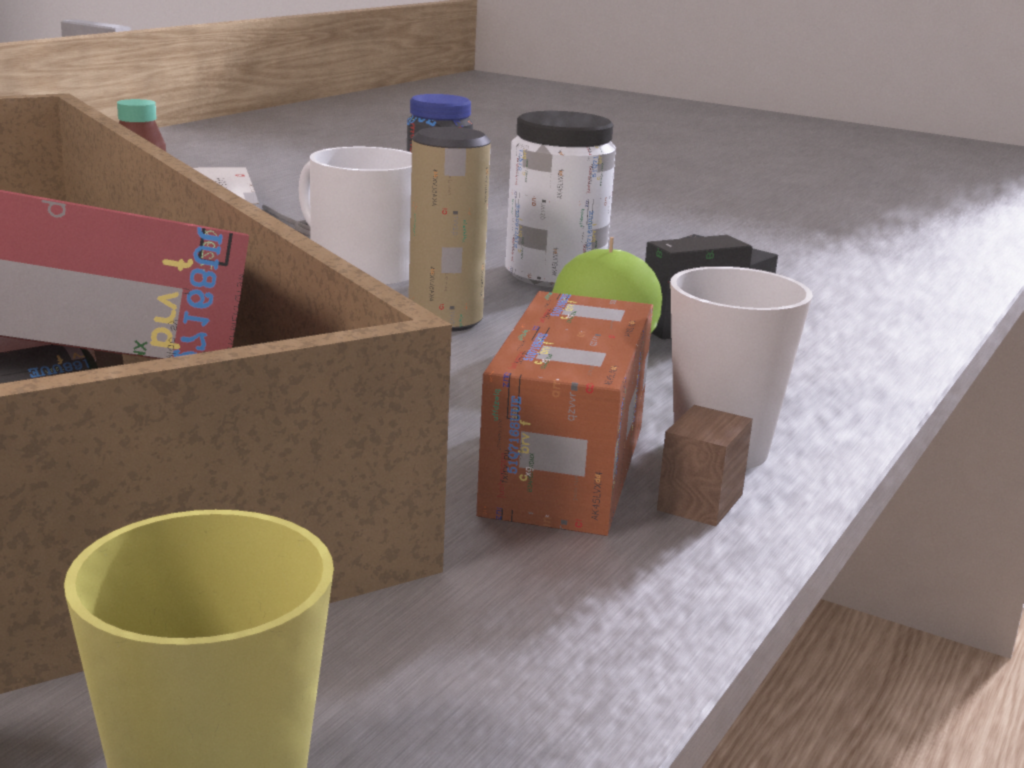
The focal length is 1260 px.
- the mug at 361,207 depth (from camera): 94.5 centimetres
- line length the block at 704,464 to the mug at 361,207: 41.9 centimetres
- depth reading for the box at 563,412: 59.7 centimetres
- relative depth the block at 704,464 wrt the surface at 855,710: -113.0 centimetres
